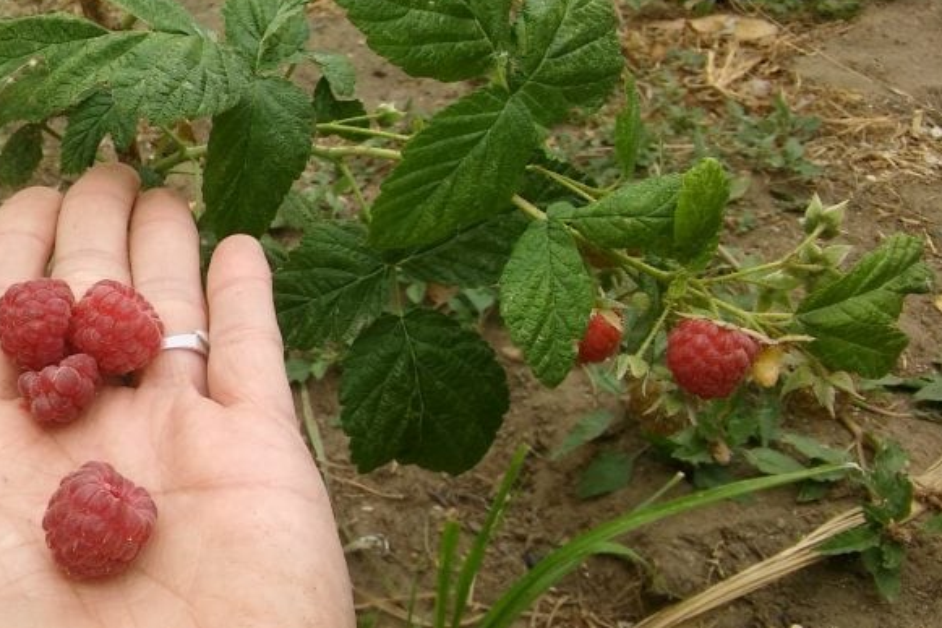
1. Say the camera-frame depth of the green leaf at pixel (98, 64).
275 mm
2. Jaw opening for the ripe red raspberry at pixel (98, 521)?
20 mm
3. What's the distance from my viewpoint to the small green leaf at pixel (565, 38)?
274 mm
